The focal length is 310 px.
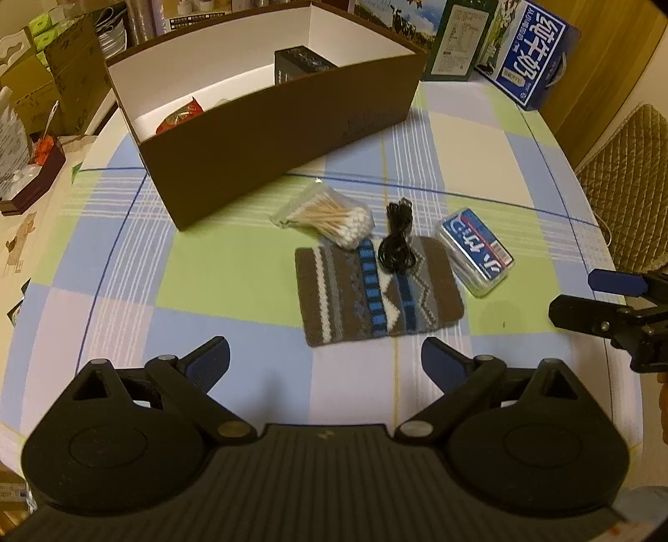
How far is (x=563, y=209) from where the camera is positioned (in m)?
0.36

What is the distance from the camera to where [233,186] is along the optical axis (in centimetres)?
29.1

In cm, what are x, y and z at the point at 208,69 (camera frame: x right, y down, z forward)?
(-17.7, -29.4, 37.7)

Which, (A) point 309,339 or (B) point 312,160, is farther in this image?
(B) point 312,160

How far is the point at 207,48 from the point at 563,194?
58.1cm

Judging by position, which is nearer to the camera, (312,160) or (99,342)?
(99,342)

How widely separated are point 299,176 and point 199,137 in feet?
0.45

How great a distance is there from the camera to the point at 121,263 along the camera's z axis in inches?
10.35

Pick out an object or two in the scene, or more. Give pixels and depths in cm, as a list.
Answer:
- open brown cardboard box (292, 121): 27.0 cm
- black carton (302, 67): 31.0 cm
- checked tablecloth (234, 274): 27.1 cm
- blue label (476, 252): 27.2 cm
- knitted pouch (378, 298): 25.3 cm
- blue milk carton (532, 58): 39.2 cm

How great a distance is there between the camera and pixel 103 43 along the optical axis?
0.78m

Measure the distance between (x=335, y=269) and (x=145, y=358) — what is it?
0.598ft

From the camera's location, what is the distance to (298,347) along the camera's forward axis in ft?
0.81

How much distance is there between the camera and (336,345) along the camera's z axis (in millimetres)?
249

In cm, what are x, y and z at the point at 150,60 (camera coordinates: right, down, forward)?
(-23.6, -27.5, 30.2)

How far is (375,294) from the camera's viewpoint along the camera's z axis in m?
0.26

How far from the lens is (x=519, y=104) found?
0.48 m

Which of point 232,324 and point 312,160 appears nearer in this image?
point 232,324

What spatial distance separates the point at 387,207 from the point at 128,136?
14.33 inches
